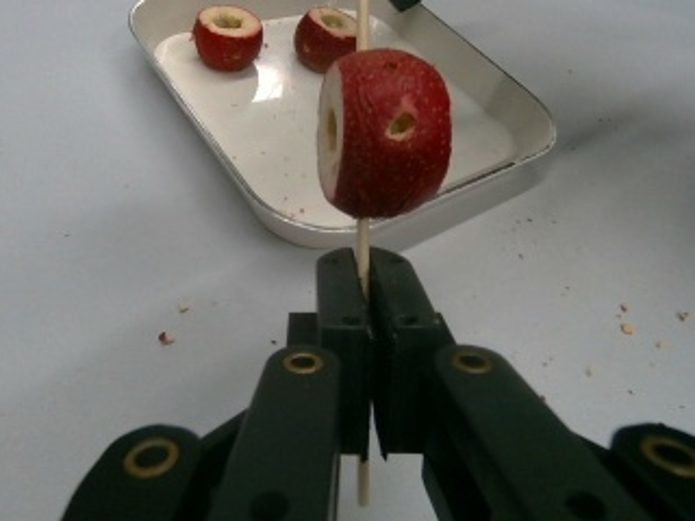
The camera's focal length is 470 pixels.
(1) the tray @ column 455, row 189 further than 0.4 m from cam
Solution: no
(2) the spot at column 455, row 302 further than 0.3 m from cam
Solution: no
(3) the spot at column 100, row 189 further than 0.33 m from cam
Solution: no
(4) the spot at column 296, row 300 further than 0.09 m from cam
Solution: yes
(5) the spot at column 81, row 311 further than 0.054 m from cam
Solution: yes
